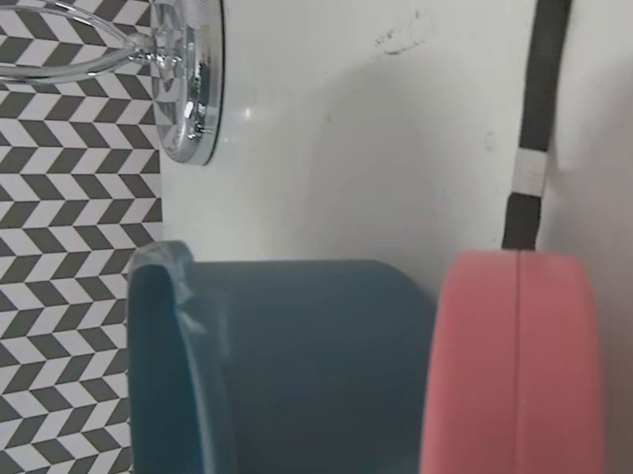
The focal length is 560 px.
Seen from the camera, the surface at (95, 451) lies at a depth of 657 mm.
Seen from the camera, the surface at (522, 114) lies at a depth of 118 mm.
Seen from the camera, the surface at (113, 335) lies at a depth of 650 mm.
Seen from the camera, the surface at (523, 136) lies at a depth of 117 mm.
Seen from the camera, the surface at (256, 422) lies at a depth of 115 mm.
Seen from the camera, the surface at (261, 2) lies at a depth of 295 mm.
